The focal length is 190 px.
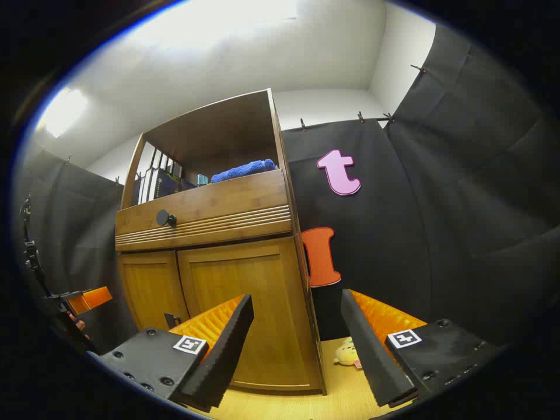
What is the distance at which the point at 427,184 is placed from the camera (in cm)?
83.3

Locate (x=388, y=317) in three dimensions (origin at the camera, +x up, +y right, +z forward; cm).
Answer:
(-7.6, 6.6, 8.3)

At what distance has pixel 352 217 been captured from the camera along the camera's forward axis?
3.100 ft

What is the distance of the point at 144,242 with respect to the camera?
1.257ft

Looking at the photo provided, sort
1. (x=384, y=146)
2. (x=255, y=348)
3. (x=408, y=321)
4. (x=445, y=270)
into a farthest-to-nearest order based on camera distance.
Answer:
(x=384, y=146) > (x=445, y=270) > (x=255, y=348) > (x=408, y=321)

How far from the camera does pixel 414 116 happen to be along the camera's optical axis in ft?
2.694

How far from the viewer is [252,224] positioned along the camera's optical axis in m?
0.354

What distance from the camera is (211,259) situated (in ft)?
1.172

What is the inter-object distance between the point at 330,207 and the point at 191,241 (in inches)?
30.63

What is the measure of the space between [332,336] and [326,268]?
45.3 centimetres

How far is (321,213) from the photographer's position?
0.982 m

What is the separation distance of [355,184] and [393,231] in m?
0.374

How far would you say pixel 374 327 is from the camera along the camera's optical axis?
0.251 ft

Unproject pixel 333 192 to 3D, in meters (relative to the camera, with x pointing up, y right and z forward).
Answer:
(0.110, 0.298, 1.015)

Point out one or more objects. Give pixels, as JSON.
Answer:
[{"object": "small yellow plush toy", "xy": [347, 354]}, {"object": "light wooden floor", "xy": [336, 396]}]

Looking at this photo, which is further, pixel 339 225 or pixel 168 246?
pixel 339 225

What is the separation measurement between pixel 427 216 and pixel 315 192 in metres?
0.685

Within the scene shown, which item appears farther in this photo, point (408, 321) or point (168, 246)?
point (168, 246)
